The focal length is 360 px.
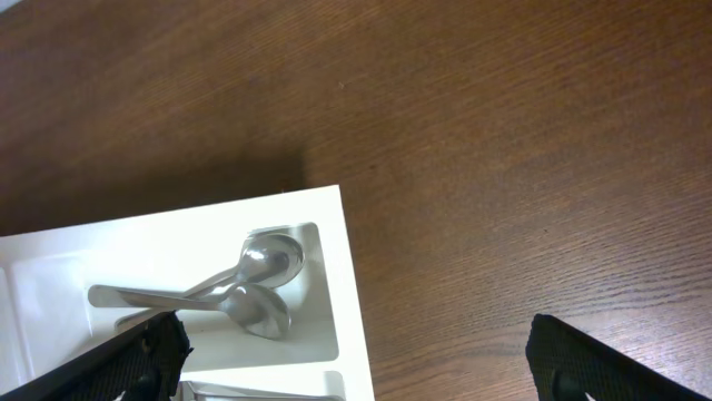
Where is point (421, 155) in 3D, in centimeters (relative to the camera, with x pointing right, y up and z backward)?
(5.1, 3.3, -27.2)

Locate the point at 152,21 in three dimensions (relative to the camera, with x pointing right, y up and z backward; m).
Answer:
(-0.166, 0.147, -0.297)

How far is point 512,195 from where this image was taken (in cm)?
26.5

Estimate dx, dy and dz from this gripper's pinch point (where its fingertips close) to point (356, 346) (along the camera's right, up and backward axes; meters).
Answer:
(0.003, -0.061, -0.138)

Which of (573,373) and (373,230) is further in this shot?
(373,230)

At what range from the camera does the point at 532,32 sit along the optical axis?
258 millimetres

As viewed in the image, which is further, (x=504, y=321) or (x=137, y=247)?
(x=137, y=247)

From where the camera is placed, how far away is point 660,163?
250 mm

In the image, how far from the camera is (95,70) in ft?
1.004

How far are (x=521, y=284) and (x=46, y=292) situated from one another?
373 millimetres

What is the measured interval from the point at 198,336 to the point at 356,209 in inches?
6.66

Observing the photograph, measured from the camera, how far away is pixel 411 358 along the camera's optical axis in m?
0.280

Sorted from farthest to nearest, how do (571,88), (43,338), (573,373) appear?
1. (43,338)
2. (571,88)
3. (573,373)

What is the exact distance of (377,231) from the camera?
27.9 cm

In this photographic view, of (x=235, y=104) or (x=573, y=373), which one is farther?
(x=235, y=104)

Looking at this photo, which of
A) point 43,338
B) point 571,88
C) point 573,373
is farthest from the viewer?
point 43,338

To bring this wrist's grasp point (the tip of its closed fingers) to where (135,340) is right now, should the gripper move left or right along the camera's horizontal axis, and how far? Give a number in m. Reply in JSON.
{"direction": "left", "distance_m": 0.046}

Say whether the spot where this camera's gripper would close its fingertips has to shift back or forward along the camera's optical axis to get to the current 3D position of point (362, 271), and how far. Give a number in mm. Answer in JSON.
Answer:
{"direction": "forward", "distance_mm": 188}

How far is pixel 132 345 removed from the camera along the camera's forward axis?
0.245 ft

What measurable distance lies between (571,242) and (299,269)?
0.200 m

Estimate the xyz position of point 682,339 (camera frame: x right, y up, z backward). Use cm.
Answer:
(23.3, -9.9, -25.3)

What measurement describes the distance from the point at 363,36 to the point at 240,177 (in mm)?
146

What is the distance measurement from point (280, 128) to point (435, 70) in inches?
4.97

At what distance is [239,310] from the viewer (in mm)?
283

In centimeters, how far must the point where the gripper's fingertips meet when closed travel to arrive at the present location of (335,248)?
13.6

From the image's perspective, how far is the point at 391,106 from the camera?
10.77 inches
